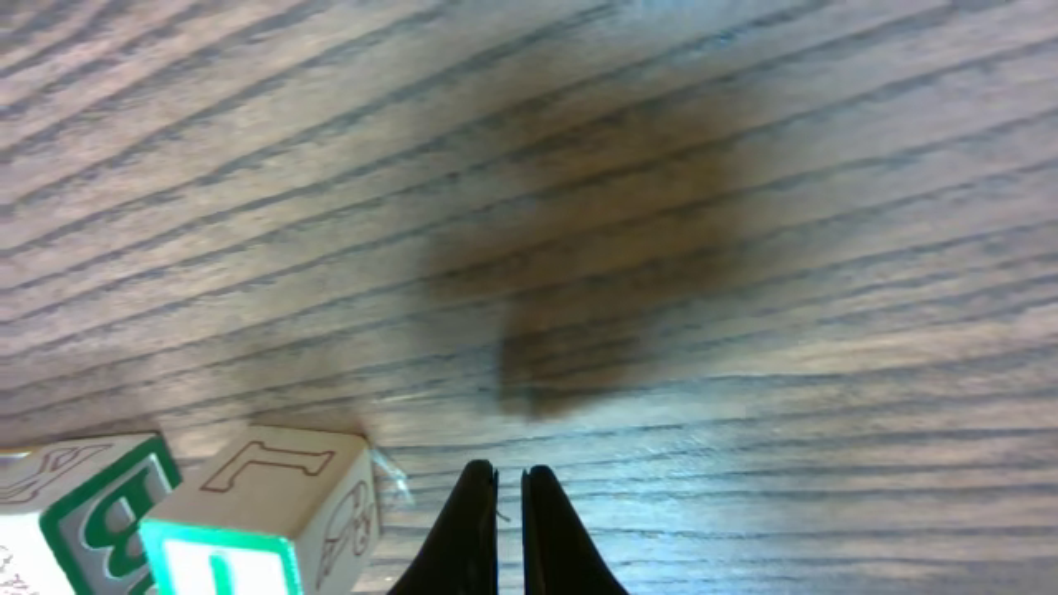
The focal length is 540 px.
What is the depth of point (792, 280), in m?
0.093
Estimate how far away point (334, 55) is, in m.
0.092
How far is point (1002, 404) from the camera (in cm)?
9.5
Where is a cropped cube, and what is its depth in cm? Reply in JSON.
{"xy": [262, 529], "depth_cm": 9.1}
